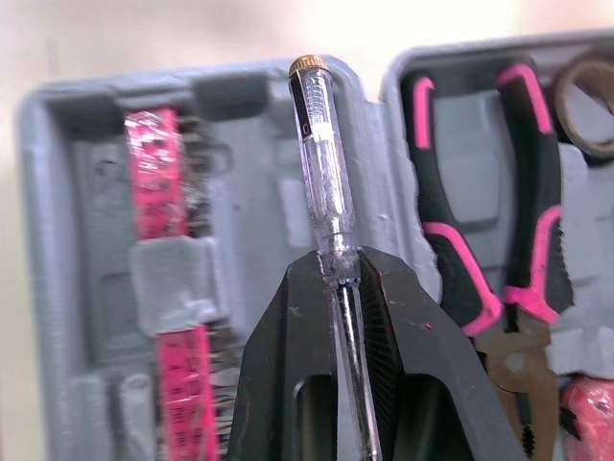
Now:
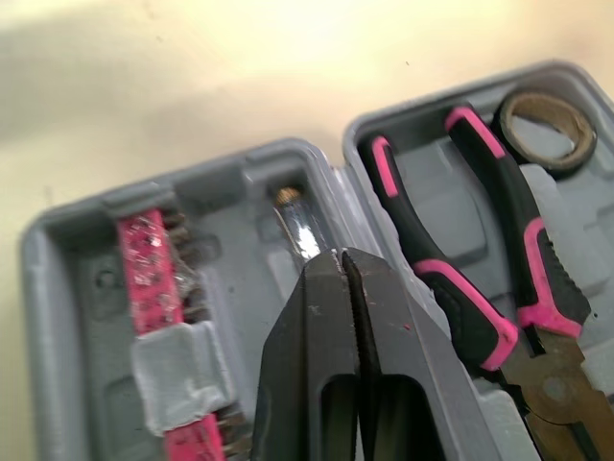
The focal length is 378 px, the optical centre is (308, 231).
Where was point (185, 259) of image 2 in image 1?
[194, 168]
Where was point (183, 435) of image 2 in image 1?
[174, 339]
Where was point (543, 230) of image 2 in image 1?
[558, 218]
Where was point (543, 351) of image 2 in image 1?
[517, 330]
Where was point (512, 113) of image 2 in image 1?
[572, 81]
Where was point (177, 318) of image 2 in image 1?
[180, 230]
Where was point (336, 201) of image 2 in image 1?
[363, 141]
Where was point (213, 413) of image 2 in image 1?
[204, 324]
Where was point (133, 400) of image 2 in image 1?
[128, 296]
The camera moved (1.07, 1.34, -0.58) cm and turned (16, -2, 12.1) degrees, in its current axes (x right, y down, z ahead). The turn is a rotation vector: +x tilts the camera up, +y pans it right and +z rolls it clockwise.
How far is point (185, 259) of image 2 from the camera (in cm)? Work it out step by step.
In image 1: (194, 168)
Lens distortion: small
Corrected for the turn = (194, 168) rotated by (-16, 2, -12.1) degrees = (209, 297)
Shift in y = 297 - 259 = 38 px
Pixels from centre = 297 - 231 = 66 px
Depth = (focal length * move down - pixels from centre * move ahead) / shift = (378 * 1.34 - 66 * (-0.58)) / 38 = (506.52 - (-38.28)) / 38 = 544.8 / 38 = 14.3 cm
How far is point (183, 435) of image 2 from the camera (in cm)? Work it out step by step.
In image 1: (174, 339)
Lens distortion: small
Corrected for the turn = (174, 339) rotated by (-16, 2, -12.1) degrees = (212, 493)
Shift in y = 493 - 435 = 58 px
Pixels from centre = 493 - 231 = 262 px
Depth = (focal length * move down - pixels from centre * move ahead) / shift = (378 * 1.34 - 262 * (-0.58)) / 58 = (506.52 - (-151.96)) / 58 = 658.48 / 58 = 11.4 cm
